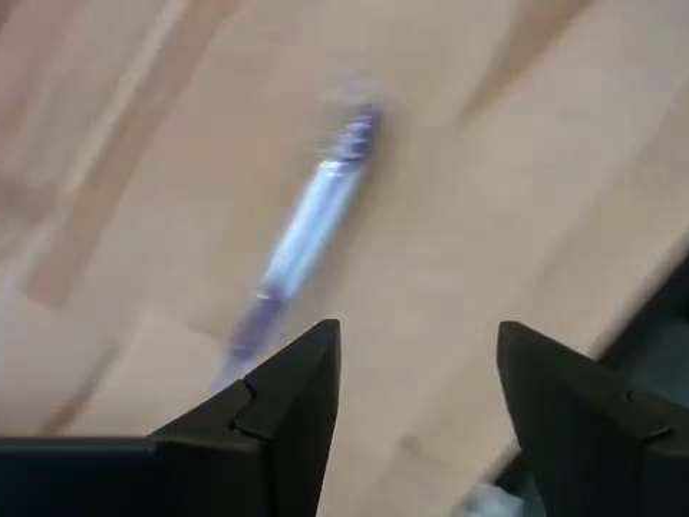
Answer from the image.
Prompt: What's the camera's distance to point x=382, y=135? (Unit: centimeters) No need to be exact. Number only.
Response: 18

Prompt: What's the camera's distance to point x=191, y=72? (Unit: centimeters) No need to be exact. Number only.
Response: 17

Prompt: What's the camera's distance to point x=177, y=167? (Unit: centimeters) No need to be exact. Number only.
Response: 18

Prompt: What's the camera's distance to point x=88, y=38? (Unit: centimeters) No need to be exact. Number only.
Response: 16

